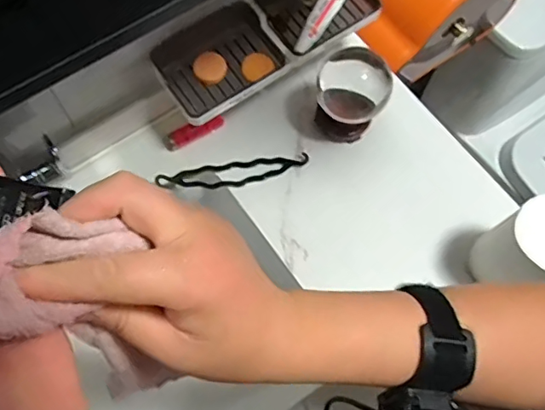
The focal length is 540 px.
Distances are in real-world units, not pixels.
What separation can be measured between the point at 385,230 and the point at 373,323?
0.368m

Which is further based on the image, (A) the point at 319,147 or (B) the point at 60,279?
(A) the point at 319,147

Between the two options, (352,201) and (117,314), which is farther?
(352,201)

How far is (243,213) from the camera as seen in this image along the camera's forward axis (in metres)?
0.667

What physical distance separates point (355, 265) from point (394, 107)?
206mm

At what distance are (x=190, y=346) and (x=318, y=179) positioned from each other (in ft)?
1.460

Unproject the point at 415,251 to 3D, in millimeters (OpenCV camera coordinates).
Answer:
(178, 58, 680)

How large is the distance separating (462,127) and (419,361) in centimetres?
112.7

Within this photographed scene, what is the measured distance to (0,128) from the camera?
0.557 metres

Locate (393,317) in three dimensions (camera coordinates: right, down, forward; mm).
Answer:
(73, 68, 330)

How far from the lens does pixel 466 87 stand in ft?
4.111

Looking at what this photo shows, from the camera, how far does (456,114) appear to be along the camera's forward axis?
1325 mm

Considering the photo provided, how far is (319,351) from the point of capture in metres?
0.299

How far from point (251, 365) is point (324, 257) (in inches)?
15.02

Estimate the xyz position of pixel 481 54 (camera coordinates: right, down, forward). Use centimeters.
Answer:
(44.4, -31.9, 116.8)

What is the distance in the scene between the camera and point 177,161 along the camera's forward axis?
0.674m

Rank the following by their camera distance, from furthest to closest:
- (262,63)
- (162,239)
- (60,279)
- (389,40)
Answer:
(389,40)
(262,63)
(162,239)
(60,279)

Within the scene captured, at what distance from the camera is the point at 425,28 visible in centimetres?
79.3

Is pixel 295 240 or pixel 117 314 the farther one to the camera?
pixel 295 240

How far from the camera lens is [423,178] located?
69.7 cm

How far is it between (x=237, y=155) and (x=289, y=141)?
0.072 meters

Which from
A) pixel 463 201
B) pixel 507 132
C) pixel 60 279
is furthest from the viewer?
pixel 507 132

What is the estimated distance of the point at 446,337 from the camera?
1.070ft
